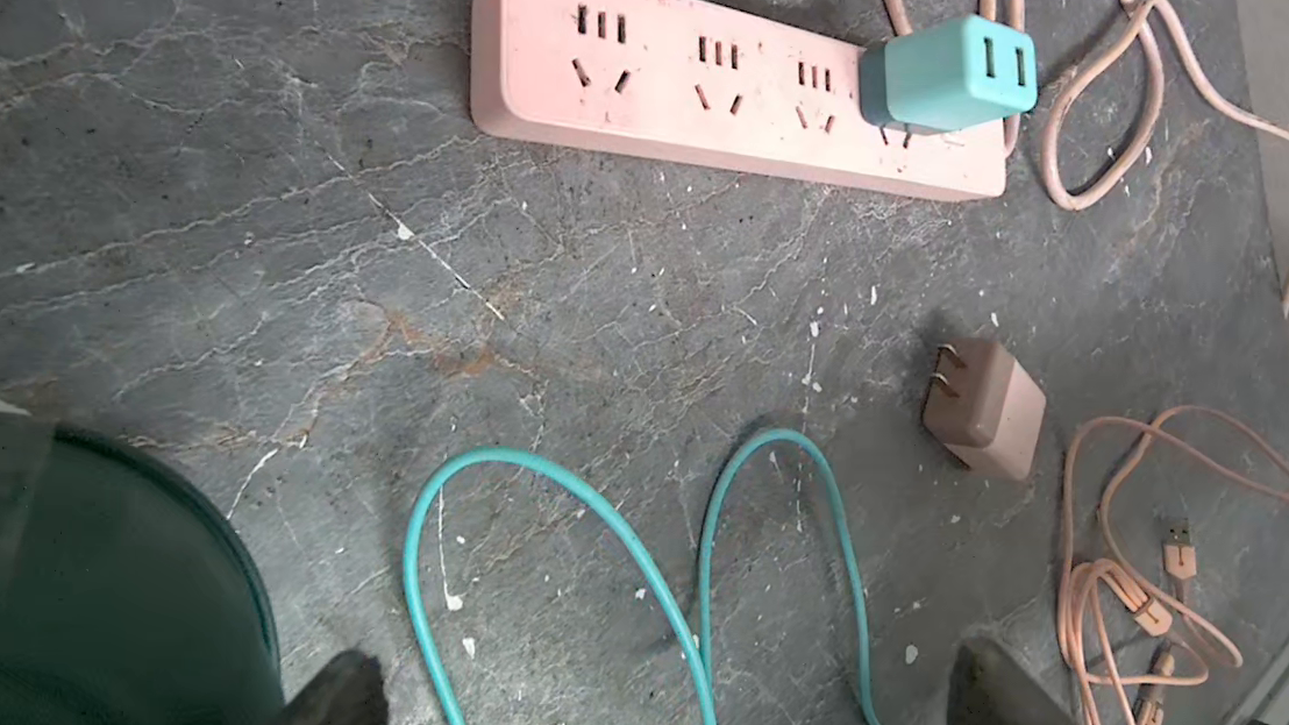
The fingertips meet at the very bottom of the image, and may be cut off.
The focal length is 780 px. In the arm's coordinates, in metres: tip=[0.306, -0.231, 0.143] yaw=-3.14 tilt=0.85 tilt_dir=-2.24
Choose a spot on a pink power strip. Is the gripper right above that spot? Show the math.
Pink power strip: pixel (610, 66)
Spot straight below the gripper: (372, 540)
Error right in the image ≈ 0.049 m
Error up in the image ≈ 0.119 m
Image right, in the arm's axes = (cos(yaw), sin(yaw)) = (cos(-3.14), sin(-3.14)) = (-1.000, -0.002)
Image up, in the arm's axes = (-sin(yaw), cos(yaw)) = (0.002, -1.000)
Move = error right · image right + error up · image up = 0.049 · (-1.000, -0.002) + 0.119 · (0.002, -1.000) = (-0.049, -0.119) m
Goal = tip + move = (0.306, -0.231) + (-0.049, -0.119) = (0.257, -0.350) m
Distance to move = √((-0.049)² + (-0.119)²) = 0.129 m
Lined up (within 0.02 m)? 0.129 ≥ 0.02, so no
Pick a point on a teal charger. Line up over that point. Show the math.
Teal charger: pixel (959, 76)
Spot straight below the gripper: (372, 540)
Error right in the image ≈ 0.152 m
Error up in the image ≈ 0.126 m
Image right, in the arm's axes = (cos(yaw), sin(yaw)) = (cos(-3.14), sin(-3.14)) = (-1.000, -0.002)
Image up, in the arm's axes = (-sin(yaw), cos(yaw)) = (0.002, -1.000)
Move = error right · image right + error up · image up = 0.152 · (-1.000, -0.002) + 0.126 · (0.002, -1.000) = (-0.152, -0.126) m
Goal = tip + move = (0.306, -0.231) + (-0.152, -0.126) = (0.154, -0.357) m
Distance to move = √((-0.152)² + (-0.126)²) = 0.197 m
Lined up before moving (within 0.02 m)? 0.197 ≥ 0.02, so no
